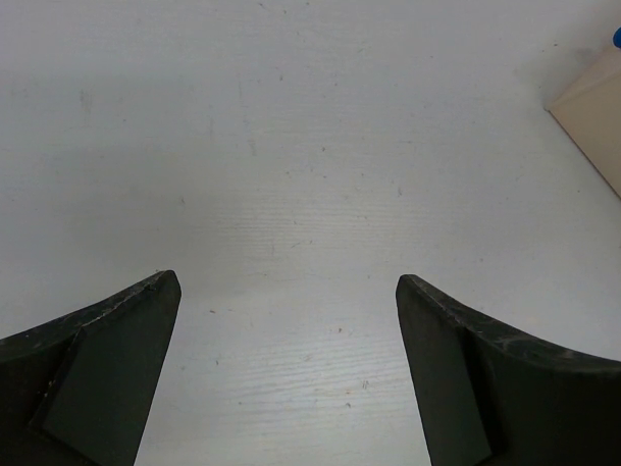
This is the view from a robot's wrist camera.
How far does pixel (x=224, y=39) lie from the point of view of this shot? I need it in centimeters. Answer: 29.9 cm
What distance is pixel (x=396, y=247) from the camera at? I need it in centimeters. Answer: 31.4 cm
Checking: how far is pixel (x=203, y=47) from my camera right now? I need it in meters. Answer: 0.295 m
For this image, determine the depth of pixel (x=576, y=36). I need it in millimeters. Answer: 372 mm
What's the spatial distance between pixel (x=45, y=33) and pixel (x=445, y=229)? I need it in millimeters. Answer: 327 mm
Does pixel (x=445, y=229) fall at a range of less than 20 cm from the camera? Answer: No
